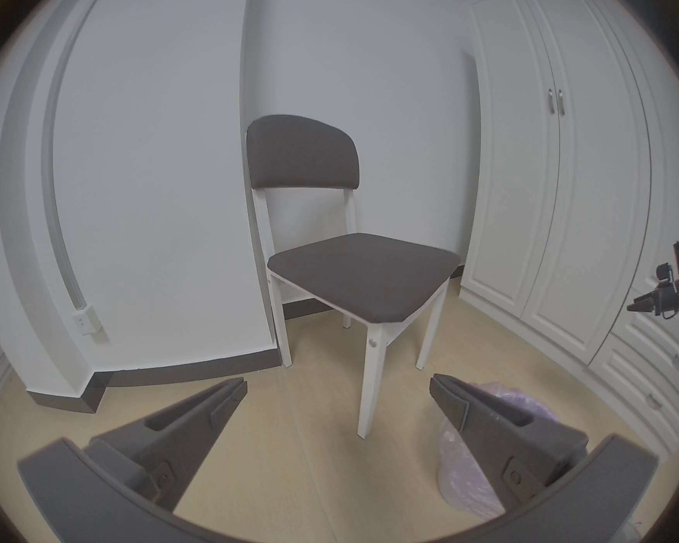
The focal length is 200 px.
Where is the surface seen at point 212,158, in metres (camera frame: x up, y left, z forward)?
(0.278, 0.304, 0.396)

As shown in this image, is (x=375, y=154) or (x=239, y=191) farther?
(x=375, y=154)

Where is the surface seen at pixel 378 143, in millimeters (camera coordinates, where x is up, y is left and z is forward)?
(578, -176, 808)

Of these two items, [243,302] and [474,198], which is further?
[474,198]

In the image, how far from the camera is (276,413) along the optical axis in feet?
1.642

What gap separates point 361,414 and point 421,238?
965 millimetres

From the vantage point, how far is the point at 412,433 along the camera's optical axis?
1.440ft

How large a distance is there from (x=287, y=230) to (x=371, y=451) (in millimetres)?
811

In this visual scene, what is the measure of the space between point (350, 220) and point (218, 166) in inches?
17.96

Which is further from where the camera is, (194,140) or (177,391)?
(177,391)

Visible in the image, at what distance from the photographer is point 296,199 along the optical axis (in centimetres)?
77.5

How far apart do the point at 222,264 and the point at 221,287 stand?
6.9cm

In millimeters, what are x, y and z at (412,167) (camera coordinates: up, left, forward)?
(520, -364, 912)

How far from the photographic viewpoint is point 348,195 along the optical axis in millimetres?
685

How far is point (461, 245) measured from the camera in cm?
123.8

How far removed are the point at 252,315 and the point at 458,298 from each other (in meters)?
1.122

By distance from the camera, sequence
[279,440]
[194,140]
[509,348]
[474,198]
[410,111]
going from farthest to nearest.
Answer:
[474,198]
[410,111]
[509,348]
[279,440]
[194,140]

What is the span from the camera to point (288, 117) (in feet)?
1.465

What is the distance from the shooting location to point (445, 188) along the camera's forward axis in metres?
1.028

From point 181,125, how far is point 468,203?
4.762 ft

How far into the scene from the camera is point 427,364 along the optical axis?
0.676 m

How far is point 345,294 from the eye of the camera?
307 mm

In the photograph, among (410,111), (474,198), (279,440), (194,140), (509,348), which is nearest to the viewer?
(194,140)
